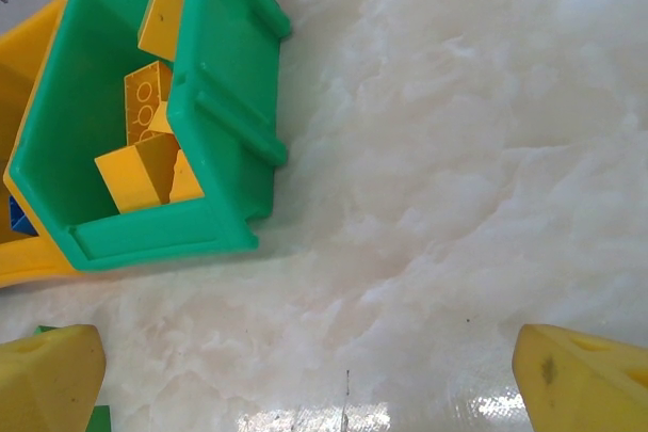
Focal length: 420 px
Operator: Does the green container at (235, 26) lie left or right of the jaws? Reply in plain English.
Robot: To bring the tool in line with the green container at (235, 26), nudge it left.
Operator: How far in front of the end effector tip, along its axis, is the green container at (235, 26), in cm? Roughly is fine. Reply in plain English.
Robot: Moving straight along its axis, the tool tip reaches the level of the green container at (235, 26) after 15 cm.
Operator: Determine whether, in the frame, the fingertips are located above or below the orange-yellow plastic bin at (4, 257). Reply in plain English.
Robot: The fingertips appear below the orange-yellow plastic bin at (4, 257) in the frame.
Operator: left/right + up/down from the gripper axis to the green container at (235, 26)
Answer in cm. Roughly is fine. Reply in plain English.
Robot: Aligning the claw with the green container at (235, 26) in the tool frame takes 4 cm to the left and 5 cm up.
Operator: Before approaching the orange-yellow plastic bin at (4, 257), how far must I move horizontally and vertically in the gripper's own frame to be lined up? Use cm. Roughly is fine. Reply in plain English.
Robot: In the gripper frame, pointing the fingers straight at the orange-yellow plastic bin at (4, 257) calls for a shift of 19 cm to the left and 8 cm down.
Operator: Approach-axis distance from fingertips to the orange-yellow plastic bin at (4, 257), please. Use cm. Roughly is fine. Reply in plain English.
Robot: Measured along the approach axis, the fingertips are short of the orange-yellow plastic bin at (4, 257) by 15 cm.
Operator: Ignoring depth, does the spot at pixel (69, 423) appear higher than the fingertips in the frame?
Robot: No.
